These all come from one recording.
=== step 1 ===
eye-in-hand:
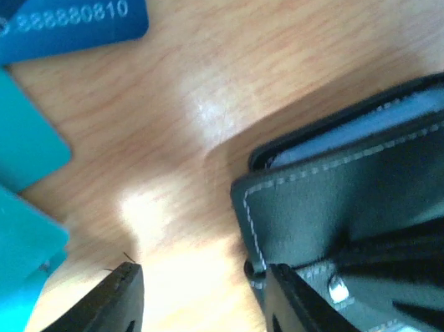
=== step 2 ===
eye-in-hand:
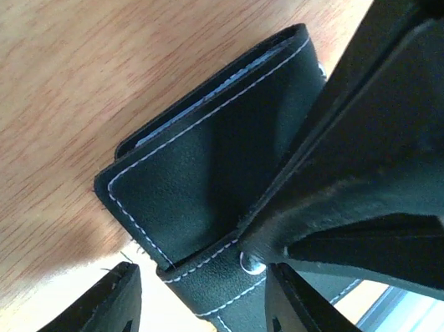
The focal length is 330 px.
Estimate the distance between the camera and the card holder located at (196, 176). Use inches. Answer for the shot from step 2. 3.7 inches
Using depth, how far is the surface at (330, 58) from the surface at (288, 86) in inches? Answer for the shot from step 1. 0.5 inches
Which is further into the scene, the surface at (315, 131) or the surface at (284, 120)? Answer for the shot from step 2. The surface at (284, 120)
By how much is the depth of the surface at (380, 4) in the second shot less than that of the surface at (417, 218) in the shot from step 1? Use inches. 1.8 inches
